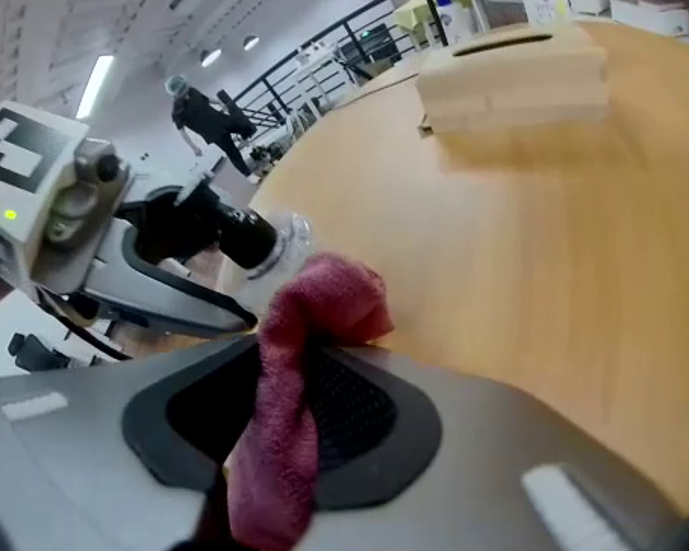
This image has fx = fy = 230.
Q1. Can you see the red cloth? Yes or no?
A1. yes

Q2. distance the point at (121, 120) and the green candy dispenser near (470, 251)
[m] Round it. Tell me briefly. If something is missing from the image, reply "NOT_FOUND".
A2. NOT_FOUND

